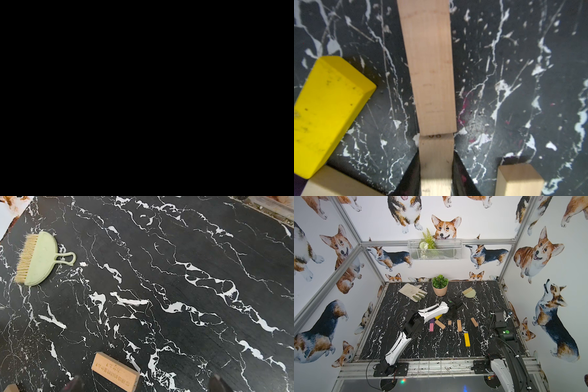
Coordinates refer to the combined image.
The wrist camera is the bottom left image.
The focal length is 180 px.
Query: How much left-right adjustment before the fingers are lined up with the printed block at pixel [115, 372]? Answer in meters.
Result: 0.049 m to the left
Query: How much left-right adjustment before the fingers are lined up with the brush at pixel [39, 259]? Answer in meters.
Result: 0.241 m to the left
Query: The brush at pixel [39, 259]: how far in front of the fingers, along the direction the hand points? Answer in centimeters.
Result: 30.6 cm
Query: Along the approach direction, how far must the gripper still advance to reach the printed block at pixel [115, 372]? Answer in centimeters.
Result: 11.6 cm
